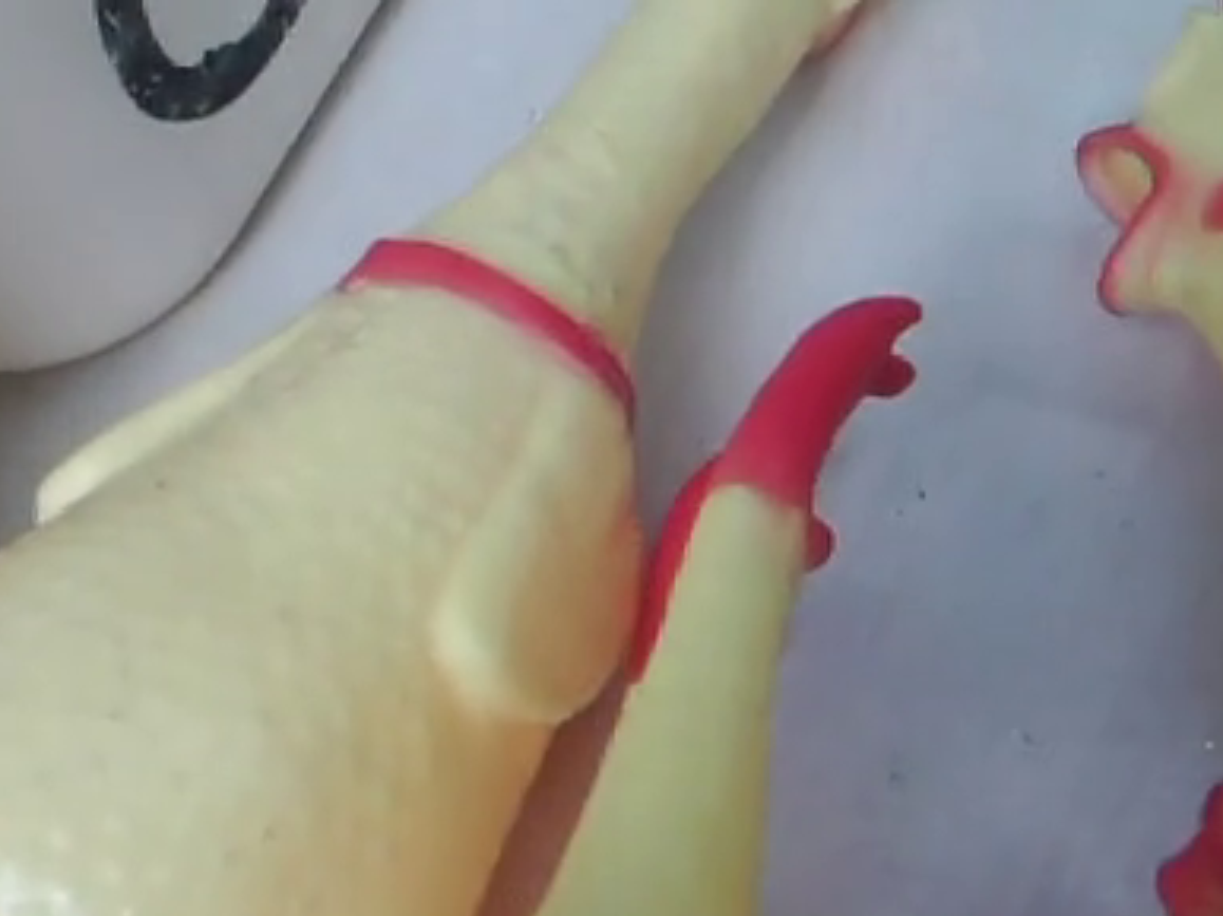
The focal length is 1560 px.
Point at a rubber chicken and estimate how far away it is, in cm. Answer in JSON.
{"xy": [213, 746], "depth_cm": 17.0}
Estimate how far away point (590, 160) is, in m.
0.224
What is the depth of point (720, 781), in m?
0.157
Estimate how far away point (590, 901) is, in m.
0.149
